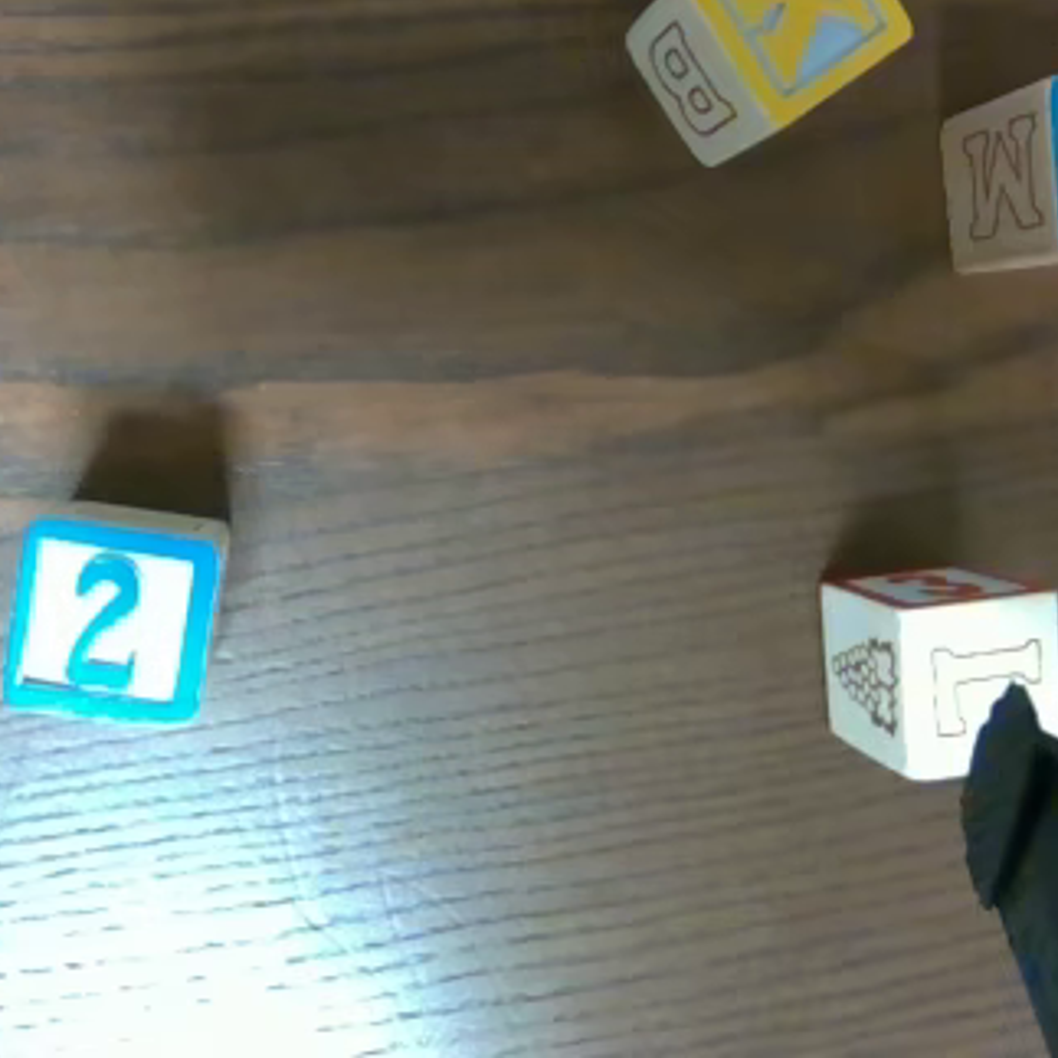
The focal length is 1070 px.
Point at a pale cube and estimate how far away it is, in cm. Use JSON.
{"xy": [915, 666], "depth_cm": 17.9}
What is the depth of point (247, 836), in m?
0.20
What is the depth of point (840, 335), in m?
0.21
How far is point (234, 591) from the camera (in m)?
0.20
